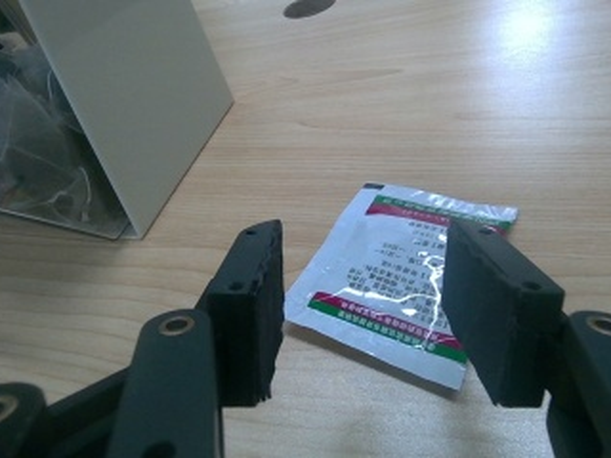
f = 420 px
- Can you tell how far the sachet near (398,277) is from the camera (centimeters)? No need to be exact.
- 16 centimetres
- What's the camera depth reading for the spot at (21,350) (centimeters)? No need to be exact.
- 20 centimetres
- I need to know: is the spot at (268,65) nearer the camera than the spot at (472,153) is? (Y/N)
- N
